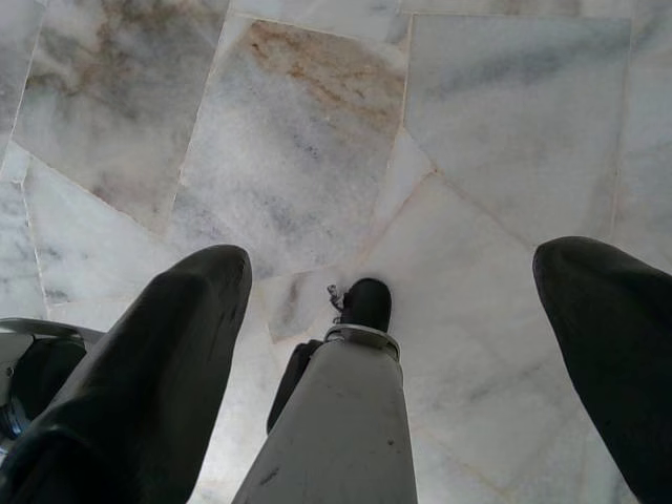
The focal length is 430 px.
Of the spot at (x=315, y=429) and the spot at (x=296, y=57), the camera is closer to the spot at (x=315, y=429).
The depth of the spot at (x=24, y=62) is 0.712 meters.
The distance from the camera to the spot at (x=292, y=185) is 0.668 meters.
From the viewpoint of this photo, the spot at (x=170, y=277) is 0.075 meters away.
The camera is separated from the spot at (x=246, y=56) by 0.669 meters.
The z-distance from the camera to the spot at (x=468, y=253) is 0.643 meters.
